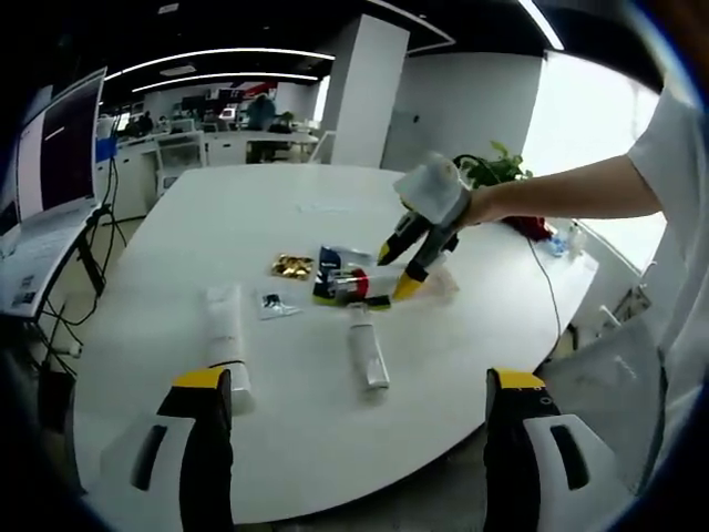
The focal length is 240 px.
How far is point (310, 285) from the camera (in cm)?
35.8
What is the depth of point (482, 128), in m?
2.156
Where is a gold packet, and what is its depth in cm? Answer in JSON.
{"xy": [289, 266], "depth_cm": 38.5}
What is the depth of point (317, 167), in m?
1.011
